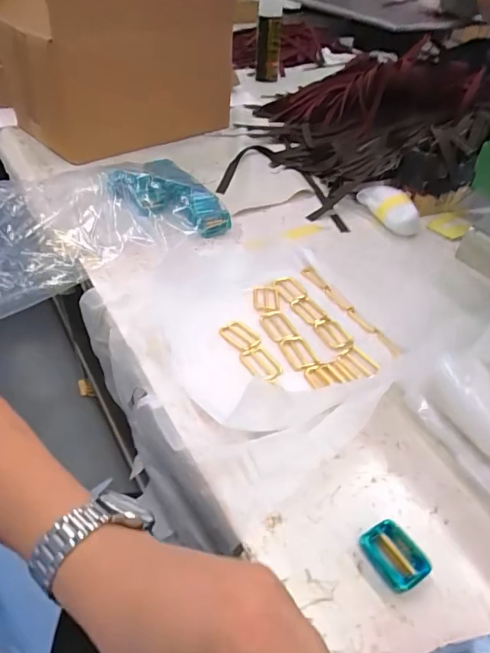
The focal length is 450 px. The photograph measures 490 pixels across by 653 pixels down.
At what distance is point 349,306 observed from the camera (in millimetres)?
551

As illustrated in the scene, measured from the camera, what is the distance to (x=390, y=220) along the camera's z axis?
0.682m

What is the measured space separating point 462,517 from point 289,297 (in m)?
0.295

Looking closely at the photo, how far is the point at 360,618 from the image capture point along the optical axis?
0.304 m

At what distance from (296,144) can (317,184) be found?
0.157 m

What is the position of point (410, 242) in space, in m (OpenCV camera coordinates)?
(0.245, -0.124, 0.675)

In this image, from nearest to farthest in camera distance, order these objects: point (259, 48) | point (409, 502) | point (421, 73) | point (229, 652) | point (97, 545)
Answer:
point (229, 652), point (97, 545), point (409, 502), point (421, 73), point (259, 48)

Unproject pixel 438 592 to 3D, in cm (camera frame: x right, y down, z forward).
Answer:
(13.9, 19.0, 32.2)

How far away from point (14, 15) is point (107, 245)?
19.50 inches

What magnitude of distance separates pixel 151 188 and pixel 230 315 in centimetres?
26.5

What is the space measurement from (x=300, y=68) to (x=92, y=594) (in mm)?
1500

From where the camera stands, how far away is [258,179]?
803 mm

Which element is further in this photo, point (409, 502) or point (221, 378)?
point (221, 378)

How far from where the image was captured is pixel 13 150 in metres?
0.888

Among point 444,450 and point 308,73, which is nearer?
point 444,450

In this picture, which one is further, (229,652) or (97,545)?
(97,545)

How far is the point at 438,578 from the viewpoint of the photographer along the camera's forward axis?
0.330m

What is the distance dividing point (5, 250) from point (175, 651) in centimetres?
50.6

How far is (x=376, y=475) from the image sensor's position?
0.388 meters

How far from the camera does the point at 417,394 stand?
0.416m

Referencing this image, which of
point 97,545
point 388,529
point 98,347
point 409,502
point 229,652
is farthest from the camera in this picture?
point 98,347

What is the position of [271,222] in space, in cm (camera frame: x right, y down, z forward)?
(4.2, -16.3, 71.4)

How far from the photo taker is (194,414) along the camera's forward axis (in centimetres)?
41.8
